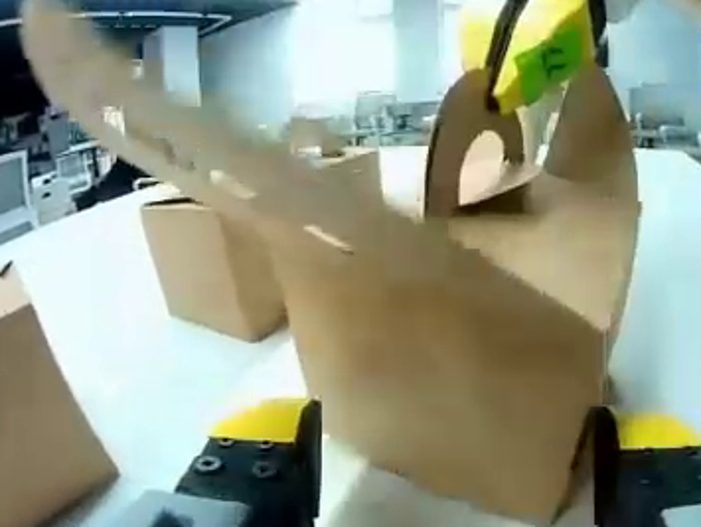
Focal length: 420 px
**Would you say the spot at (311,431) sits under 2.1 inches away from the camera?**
Nope

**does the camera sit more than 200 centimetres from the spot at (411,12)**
Yep

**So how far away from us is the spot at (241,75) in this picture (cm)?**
562.6 centimetres

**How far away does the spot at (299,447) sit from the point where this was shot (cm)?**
9.4 centimetres

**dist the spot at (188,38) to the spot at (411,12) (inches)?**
135.1 inches

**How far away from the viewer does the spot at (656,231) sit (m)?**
0.295 metres

